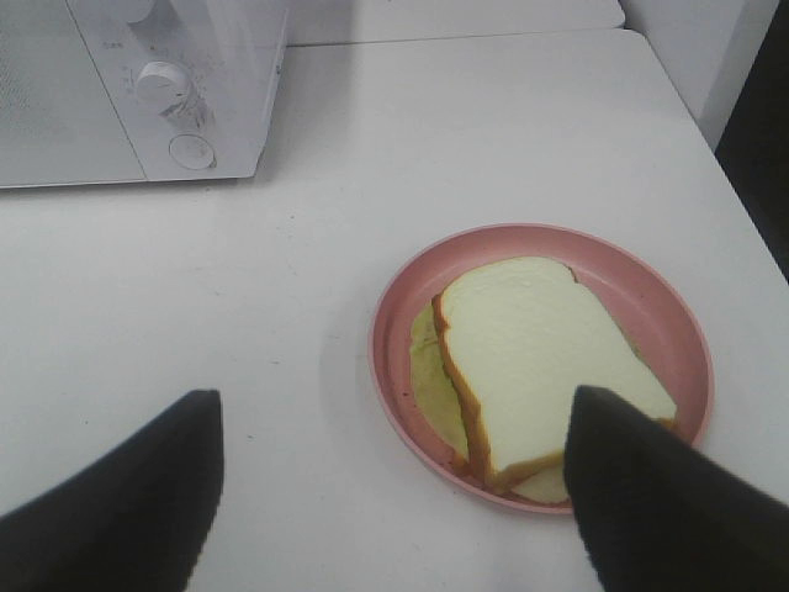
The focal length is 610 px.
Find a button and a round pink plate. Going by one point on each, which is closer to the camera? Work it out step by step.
Button: at (192, 153), depth ≈ 50.6 cm
Round pink plate: at (642, 302), depth ≈ 42.1 cm
Comparison: 42.1 < 50.6
Answer: round pink plate
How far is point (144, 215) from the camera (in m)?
0.527
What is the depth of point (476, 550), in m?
0.335
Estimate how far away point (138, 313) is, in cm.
45.6
